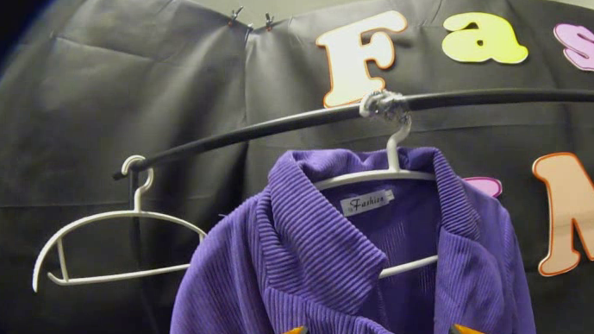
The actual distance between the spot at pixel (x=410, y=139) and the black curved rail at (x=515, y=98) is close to 36.5 centimeters.
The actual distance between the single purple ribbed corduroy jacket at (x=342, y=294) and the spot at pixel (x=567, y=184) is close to 54.0 centimeters.
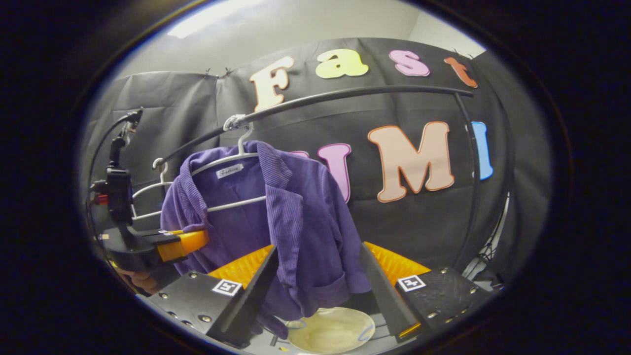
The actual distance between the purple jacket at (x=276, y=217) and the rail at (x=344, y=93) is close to 28.0 centimeters.
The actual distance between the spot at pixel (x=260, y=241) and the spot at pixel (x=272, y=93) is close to 70.8 centimeters.
